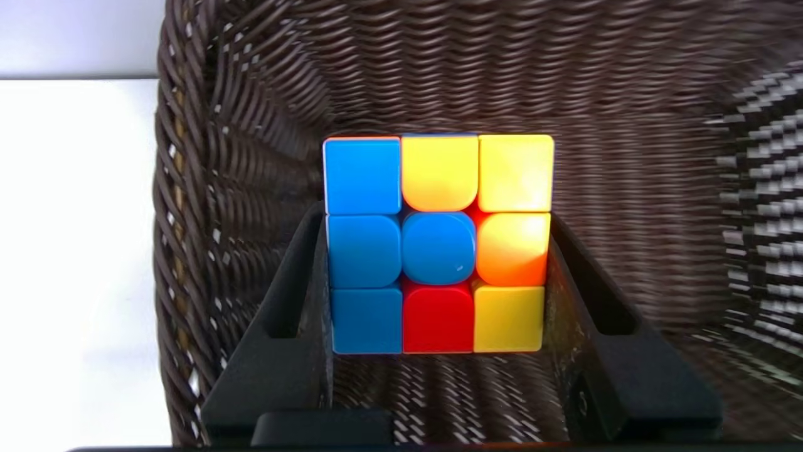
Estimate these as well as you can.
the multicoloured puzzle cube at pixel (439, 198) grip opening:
6.1cm
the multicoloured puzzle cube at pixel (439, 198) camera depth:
11.0cm
